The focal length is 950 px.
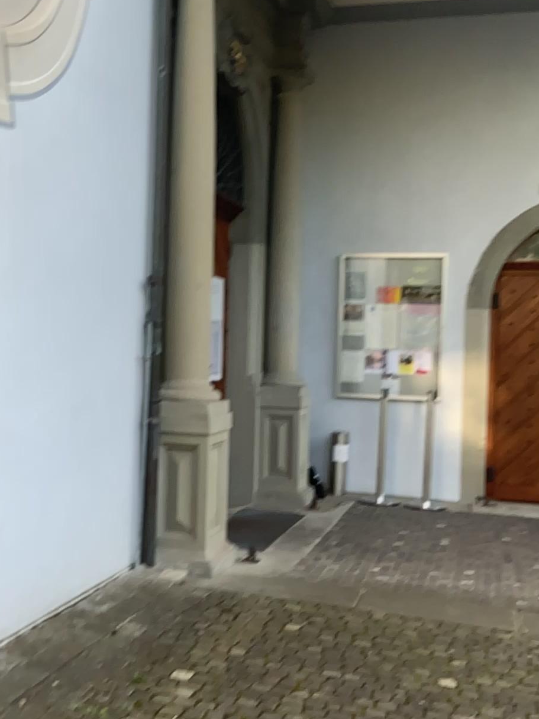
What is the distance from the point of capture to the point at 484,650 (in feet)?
15.2

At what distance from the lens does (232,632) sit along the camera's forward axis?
4.64 m

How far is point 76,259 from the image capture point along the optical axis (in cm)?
481

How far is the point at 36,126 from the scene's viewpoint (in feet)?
14.1

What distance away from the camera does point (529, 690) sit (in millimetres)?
4157

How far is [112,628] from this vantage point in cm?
457

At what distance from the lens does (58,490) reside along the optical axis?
189 inches

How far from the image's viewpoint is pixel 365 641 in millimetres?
4644

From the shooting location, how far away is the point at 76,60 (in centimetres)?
472
